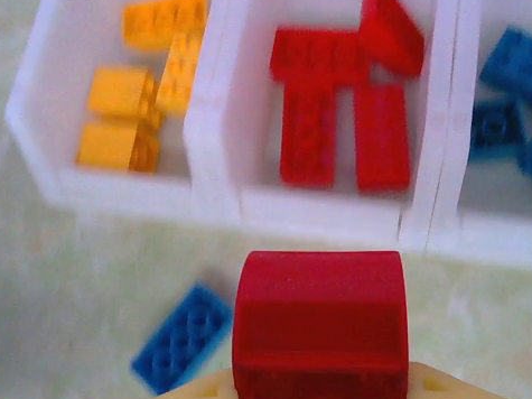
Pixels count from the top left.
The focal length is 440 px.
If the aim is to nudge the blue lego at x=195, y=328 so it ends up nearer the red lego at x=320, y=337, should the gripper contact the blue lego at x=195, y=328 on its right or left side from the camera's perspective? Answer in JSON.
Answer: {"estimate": "left"}
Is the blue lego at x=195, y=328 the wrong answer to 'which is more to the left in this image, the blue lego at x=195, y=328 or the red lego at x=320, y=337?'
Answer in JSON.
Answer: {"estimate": "no"}
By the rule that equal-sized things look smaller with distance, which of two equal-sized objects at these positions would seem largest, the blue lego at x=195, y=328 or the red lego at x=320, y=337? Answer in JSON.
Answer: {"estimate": "the red lego"}
